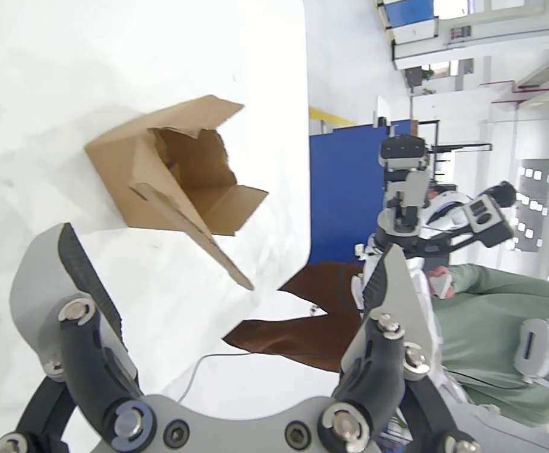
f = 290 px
Input: the surface at <434, 12> further from lens than the surface at <257, 429>
[A] No [B] Yes
Output: [B]
Input: Guess how far the surface at <152, 258> is from the lens.
[A] 28.4 cm [B] 41.4 cm
Output: [A]
Input: Answer this for the image: the surface at <324, 35> closer to the camera than the surface at <60, 214>?
[A] Yes [B] No
Output: [B]
